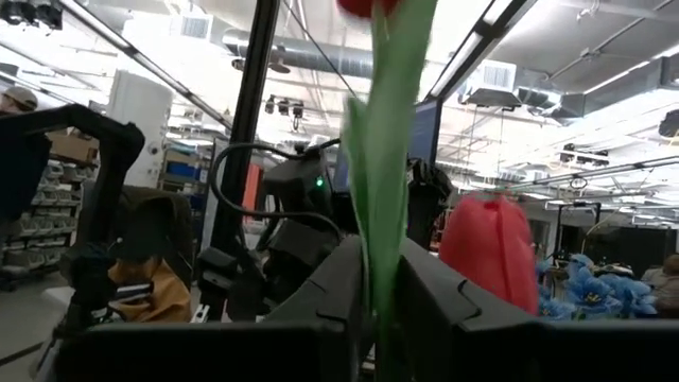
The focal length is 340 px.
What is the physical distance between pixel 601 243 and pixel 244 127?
526.1 cm

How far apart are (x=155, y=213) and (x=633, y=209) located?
19.309 ft

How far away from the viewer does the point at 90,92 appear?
456.2 centimetres

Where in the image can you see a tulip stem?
[379,308]

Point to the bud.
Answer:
[370, 5]

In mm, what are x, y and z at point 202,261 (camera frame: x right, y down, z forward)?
(-137, 66, 330)

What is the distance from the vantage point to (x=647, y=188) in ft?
15.236

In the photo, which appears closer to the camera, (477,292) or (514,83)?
(477,292)

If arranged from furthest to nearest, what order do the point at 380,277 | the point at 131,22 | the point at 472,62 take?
the point at 131,22 → the point at 472,62 → the point at 380,277

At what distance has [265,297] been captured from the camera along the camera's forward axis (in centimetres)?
31.9

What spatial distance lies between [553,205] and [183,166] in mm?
5493

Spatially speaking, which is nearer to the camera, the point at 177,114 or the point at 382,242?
the point at 382,242

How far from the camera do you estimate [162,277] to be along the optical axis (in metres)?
1.347

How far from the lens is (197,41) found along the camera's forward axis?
3.773 meters

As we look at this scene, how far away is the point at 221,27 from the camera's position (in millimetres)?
3745

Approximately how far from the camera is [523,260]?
10.9 cm

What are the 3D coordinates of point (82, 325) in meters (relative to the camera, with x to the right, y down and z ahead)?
(-0.476, 0.240, 0.617)

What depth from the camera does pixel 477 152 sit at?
16.743ft

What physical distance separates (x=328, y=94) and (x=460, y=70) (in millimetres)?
2665
